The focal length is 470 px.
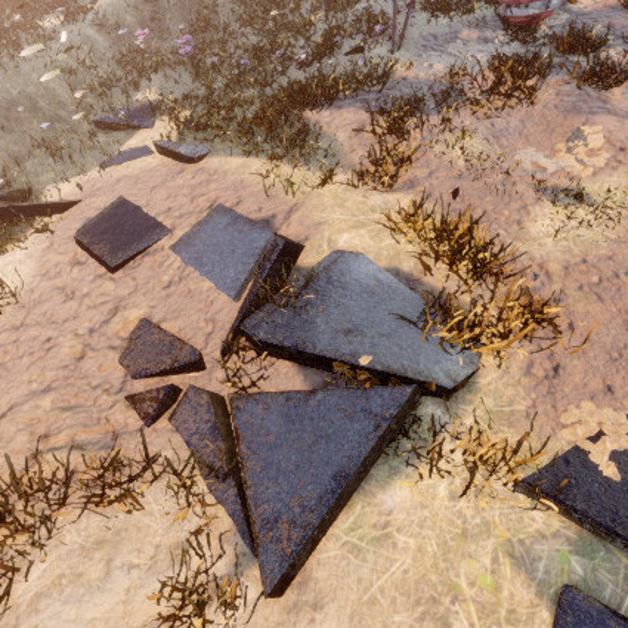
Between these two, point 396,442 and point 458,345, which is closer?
point 396,442

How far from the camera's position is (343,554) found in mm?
3895

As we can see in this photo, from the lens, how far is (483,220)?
6.20 metres

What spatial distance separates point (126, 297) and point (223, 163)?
312 cm

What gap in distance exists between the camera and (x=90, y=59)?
469 inches

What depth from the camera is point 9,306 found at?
22.3 ft

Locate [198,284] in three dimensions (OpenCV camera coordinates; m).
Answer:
(-1.52, -0.41, 6.27)

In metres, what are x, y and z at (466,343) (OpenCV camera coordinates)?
(1.56, 0.29, 4.82)

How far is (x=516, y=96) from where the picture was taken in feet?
25.3

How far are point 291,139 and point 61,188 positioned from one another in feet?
14.6

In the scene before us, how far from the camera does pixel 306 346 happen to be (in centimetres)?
485

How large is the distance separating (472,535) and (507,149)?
564cm

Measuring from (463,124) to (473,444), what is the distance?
18.5 feet

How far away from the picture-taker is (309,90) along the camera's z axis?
8424 mm

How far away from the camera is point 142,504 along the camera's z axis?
14.5 feet

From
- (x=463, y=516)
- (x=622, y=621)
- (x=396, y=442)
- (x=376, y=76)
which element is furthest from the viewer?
(x=376, y=76)

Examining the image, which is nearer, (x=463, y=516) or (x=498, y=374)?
(x=463, y=516)

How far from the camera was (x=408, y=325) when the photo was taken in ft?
16.5

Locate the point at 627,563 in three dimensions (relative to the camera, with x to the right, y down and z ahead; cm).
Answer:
(224, 177, 344)

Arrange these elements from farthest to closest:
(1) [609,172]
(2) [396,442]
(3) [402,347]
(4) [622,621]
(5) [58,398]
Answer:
(1) [609,172]
(5) [58,398]
(3) [402,347]
(2) [396,442]
(4) [622,621]

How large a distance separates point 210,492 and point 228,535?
44 centimetres

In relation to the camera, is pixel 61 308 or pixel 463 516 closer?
pixel 463 516

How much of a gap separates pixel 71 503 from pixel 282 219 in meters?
4.28
